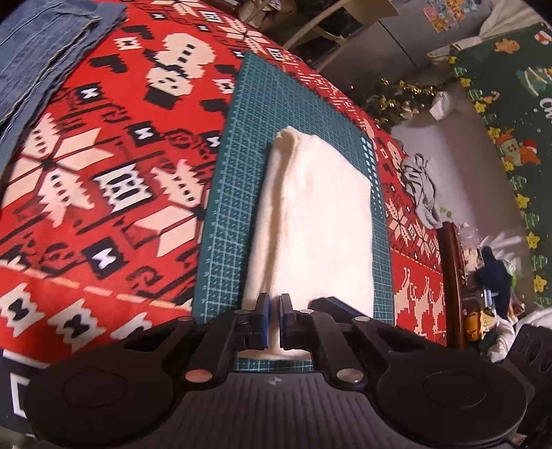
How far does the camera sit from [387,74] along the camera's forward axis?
1.435m

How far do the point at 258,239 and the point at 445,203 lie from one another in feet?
4.512

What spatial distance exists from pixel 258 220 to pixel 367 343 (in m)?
0.146

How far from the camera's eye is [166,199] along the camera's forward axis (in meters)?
0.179

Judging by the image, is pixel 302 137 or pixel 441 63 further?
pixel 441 63

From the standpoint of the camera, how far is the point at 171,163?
0.188m

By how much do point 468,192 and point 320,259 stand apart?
133.8cm

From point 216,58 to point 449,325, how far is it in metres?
1.006

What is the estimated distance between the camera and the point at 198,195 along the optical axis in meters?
0.199

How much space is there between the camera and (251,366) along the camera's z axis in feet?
0.607

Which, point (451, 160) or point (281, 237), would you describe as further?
point (451, 160)

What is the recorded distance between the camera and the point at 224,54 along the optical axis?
263mm

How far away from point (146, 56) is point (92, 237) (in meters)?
0.196

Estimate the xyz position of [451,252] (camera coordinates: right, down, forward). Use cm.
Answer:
(65.4, 4.2, 78.6)

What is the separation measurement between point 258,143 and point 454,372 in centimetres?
25.4

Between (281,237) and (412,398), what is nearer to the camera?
(412,398)

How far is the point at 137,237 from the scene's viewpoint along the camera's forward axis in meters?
0.158

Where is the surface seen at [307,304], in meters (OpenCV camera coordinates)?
(0.024, 0.046, 0.182)

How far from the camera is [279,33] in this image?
1136mm

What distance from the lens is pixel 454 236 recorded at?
2.652 feet

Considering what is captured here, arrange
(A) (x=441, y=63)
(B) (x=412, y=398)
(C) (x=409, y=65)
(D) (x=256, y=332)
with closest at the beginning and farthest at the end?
(B) (x=412, y=398) → (D) (x=256, y=332) → (A) (x=441, y=63) → (C) (x=409, y=65)

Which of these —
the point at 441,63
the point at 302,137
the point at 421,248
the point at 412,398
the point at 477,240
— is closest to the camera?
the point at 412,398

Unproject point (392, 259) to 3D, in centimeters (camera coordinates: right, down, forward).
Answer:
(18.9, 3.0, 38.4)
